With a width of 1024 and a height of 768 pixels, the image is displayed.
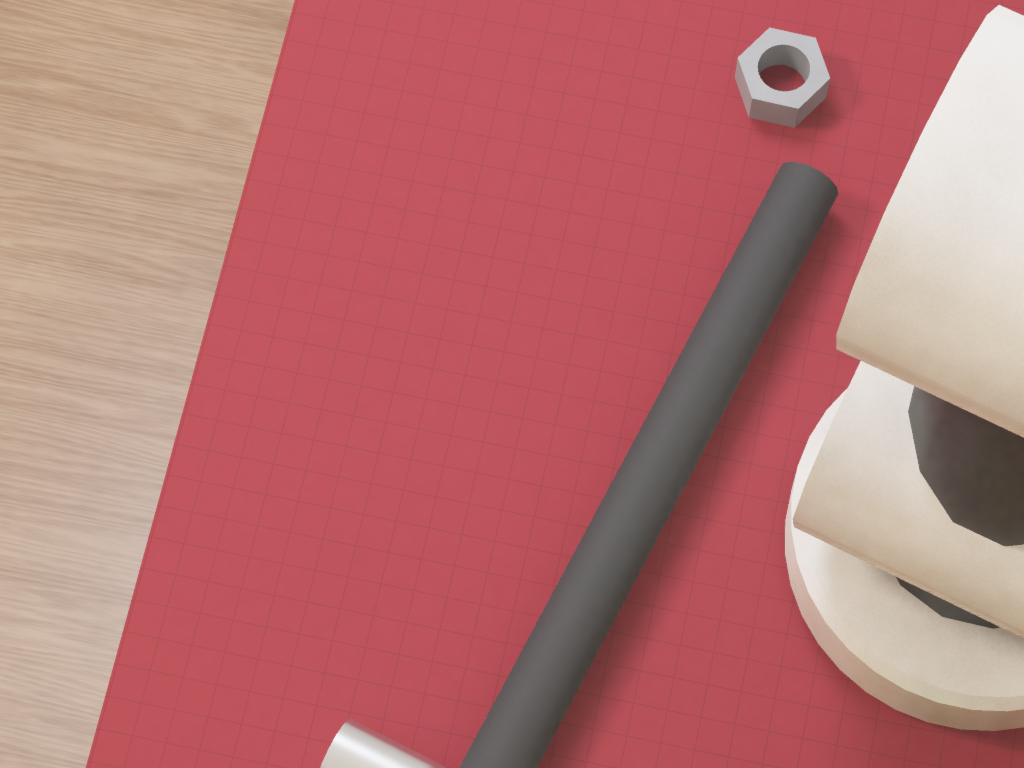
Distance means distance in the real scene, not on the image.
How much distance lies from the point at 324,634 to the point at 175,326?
0.832 meters

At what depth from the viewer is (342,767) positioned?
1.063 metres

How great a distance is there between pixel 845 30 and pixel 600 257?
14.0 centimetres

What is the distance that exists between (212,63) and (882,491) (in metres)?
1.072

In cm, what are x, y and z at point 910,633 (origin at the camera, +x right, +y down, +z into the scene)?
(14.2, 8.9, 107.1)

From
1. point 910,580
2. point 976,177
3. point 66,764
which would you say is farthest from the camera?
point 66,764

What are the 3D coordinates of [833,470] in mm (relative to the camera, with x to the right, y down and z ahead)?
(107, 29, 995)

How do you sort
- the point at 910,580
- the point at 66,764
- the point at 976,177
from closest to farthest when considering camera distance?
the point at 976,177 → the point at 910,580 → the point at 66,764

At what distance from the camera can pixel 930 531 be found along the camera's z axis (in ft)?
3.254

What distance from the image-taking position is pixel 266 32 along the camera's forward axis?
1.993 m

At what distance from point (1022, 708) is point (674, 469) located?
153mm

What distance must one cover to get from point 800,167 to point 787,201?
0.051ft

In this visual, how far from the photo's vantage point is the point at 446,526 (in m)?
1.122

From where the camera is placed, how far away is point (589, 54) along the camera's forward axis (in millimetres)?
1195

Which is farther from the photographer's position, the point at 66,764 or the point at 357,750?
the point at 66,764

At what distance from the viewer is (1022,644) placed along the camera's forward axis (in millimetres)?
1069

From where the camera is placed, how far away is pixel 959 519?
0.982 metres

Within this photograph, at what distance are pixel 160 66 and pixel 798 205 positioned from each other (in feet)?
3.015

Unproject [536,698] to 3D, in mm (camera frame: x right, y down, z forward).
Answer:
(9, 112, 1071)

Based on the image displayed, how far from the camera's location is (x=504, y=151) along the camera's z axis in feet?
3.868

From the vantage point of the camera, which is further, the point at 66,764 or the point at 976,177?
the point at 66,764

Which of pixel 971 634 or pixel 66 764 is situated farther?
pixel 66 764

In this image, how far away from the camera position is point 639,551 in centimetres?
109.7
